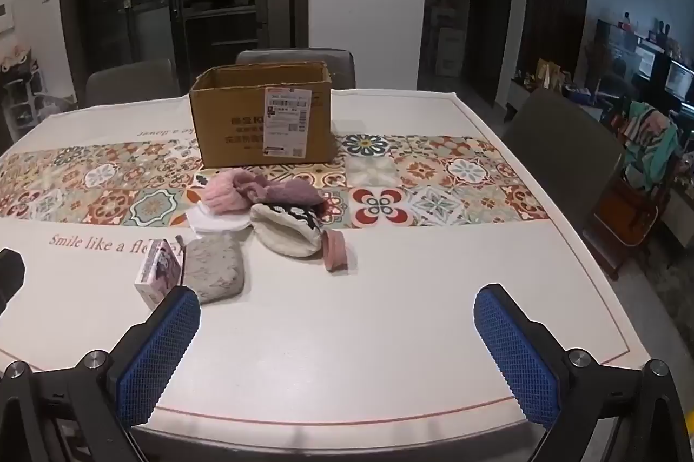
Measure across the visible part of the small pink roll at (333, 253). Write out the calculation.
Actual span ~ 4.7 cm
Opposite edges: (332, 229), (335, 269)
Apparent span = sqrt((335 - 332)**2 + (269 - 229)**2) = 40 px
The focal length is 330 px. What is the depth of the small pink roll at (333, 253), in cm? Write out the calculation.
Depth = focal length * actual span / apparent span = 330 * 4.7 / 40 = 38.8 cm
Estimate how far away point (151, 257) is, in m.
0.33
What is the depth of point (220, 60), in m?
3.38
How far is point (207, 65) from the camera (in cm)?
339.8
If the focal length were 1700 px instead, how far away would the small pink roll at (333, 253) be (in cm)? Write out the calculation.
Depth = focal length * actual span / apparent span = 1700 * 4.7 / 40 = 199.8 cm
